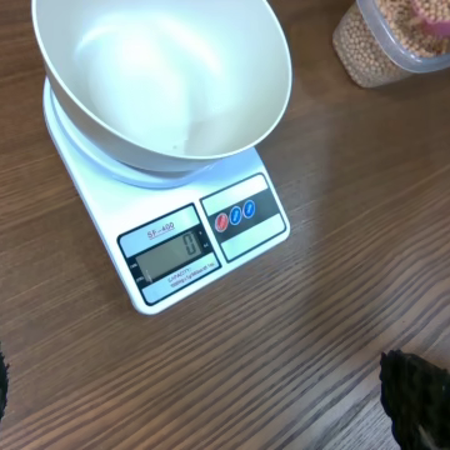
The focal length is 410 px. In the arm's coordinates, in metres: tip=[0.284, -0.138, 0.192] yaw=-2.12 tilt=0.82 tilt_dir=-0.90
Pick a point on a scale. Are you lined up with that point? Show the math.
Scale: pixel (186, 223)
Where the gripper would land, going straight down: (98, 356)
Error right in the picture ≈ 0.055 m
Error up in the picture ≈ 0.097 m
Picture right, in the arm's axes = (cos(yaw), sin(yaw)) = (cos(-2.12), sin(-2.12)) = (-0.522, -0.853)
Picture up, in the arm's axes = (-sin(yaw), cos(yaw)) = (0.853, -0.522)
Move = error right × picture right + error up × picture up = 0.055 × (-0.522, -0.853) + 0.097 × (0.853, -0.522) = (0.054, -0.098) m
Target = tip + move = (0.284, -0.138) + (0.054, -0.098) = (0.338, -0.236) m
Distance to move = √(0.054² + (-0.098)²) = 0.112 m
Lined up (within 0.02 m)? 0.112 ≥ 0.02, so no
